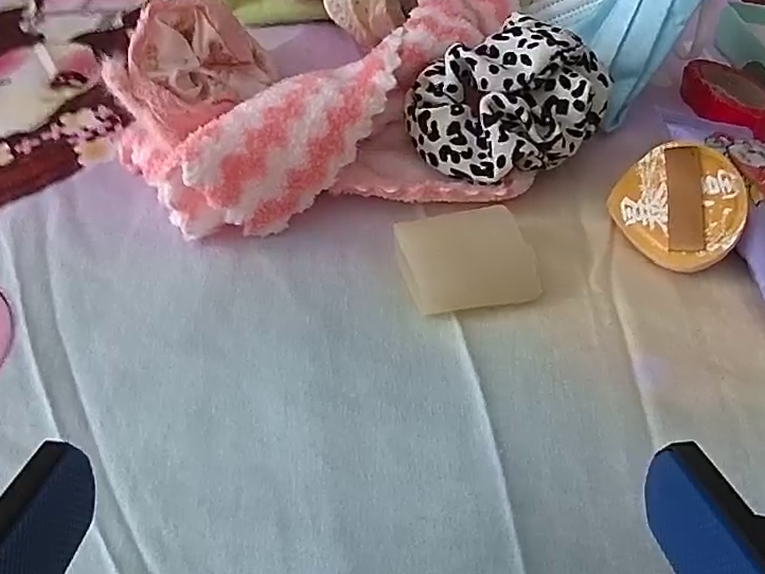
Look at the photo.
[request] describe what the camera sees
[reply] A pale block sits on a light sheet between two blue-and-black gripper fingers, with scrunchies, a fluffy pink cloth, a blue face mask and a round yellow-orange item with a brown band behind it.
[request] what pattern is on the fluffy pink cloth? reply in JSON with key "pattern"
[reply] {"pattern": "pink and white zigzag stripes"}
[request] Could a parallel gripper set to 100 millimetres close around the beige foam block at (464,263)? Yes or no?
[reply] yes
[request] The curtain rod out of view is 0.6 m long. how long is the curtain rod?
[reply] The curtain rod is 0.6 m long.
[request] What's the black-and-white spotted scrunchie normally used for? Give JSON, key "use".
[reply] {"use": "tying up hair"}
